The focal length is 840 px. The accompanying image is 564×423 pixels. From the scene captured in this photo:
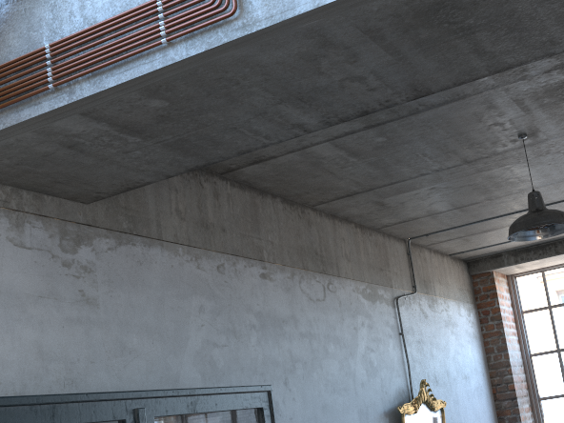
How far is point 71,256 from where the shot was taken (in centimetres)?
466

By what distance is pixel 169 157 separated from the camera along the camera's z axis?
14.1 ft

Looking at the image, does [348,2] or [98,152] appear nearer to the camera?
[348,2]

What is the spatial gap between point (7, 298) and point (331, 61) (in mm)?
1997

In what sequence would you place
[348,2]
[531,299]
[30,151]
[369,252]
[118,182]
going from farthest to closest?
[531,299], [369,252], [118,182], [30,151], [348,2]

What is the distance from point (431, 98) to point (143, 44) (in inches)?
94.8

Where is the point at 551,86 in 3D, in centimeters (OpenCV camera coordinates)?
(171, -80, 531)

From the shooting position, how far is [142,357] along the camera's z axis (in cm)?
495

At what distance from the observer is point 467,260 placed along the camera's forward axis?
11.1 meters

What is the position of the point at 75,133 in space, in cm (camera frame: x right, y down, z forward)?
(-91, -34, 385)

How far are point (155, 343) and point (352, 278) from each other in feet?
9.90

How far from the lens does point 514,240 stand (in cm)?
619

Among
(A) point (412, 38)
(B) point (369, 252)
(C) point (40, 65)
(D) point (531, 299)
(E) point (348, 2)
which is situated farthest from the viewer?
(D) point (531, 299)

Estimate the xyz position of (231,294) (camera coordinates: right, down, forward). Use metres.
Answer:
(-0.35, 0.58, 5.93)

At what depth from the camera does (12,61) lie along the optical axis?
3.68 metres

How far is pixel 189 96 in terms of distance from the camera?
3.60 meters

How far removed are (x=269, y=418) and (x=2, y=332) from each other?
1.57 metres

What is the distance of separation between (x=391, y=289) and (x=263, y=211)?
241 cm

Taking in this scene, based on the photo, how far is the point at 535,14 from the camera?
325 centimetres

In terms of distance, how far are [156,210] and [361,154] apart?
5.27ft

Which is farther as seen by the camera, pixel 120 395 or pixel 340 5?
pixel 120 395

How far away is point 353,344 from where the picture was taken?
7.45 metres

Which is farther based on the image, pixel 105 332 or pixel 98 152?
pixel 105 332
